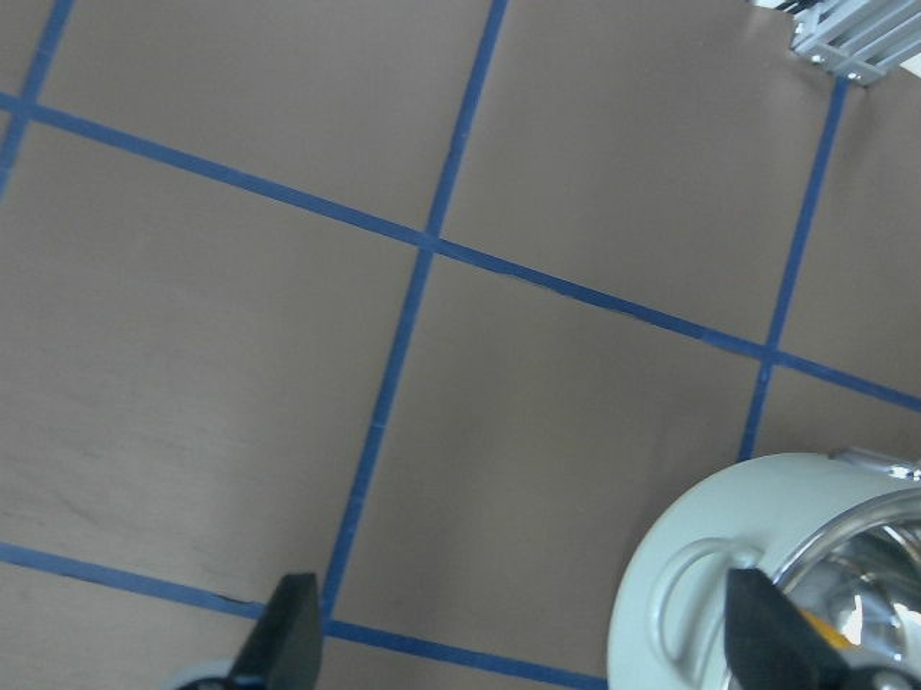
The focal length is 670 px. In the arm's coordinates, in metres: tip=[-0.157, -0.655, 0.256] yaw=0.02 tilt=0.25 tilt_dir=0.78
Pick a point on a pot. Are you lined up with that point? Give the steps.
Pot: pixel (869, 587)
Going straight down, the gripper lands at: (412, 467)
Error right in the image ≈ 0.280 m
Error up in the image ≈ -0.080 m
Image right, in the arm's axes = (cos(yaw), sin(yaw)) = (cos(0.02), sin(0.02)) = (1.000, 0.020)
Image up, in the arm's axes = (-sin(yaw), cos(yaw)) = (-0.020, 1.000)
Move = error right · image right + error up · image up = 0.280 · (1.000, 0.020) + (-0.080) · (-0.020, 1.000) = (0.282, -0.074) m
New position = tip + move = (-0.157, -0.655) + (0.282, -0.074) = (0.125, -0.729) m
Length of the move = √(0.282² + (-0.074)²) = 0.292 m
Lined up (within 0.02 m)? 0.292 ≥ 0.02, so no
